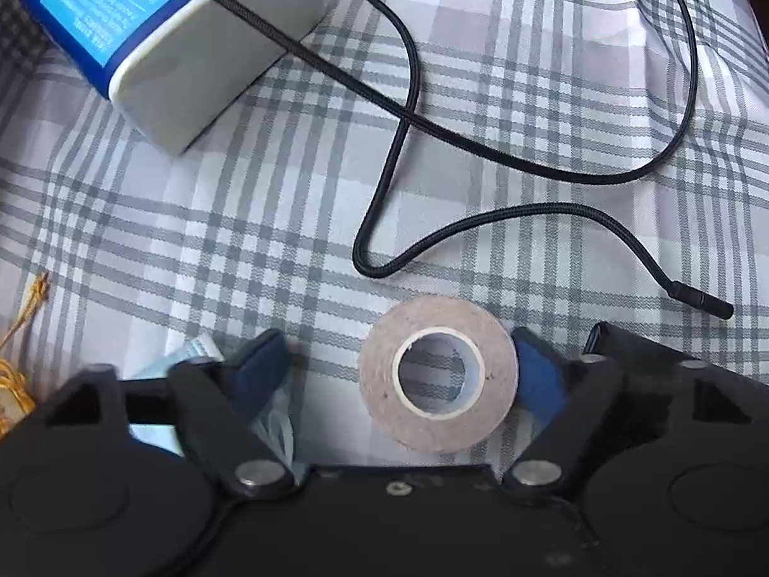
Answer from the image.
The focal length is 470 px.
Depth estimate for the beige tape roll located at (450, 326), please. Somewhere near 140 millimeters.
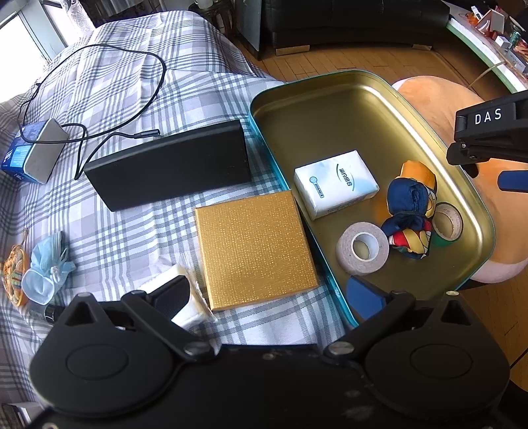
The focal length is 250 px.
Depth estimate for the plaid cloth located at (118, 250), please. Somewhere near 230 millimeters.
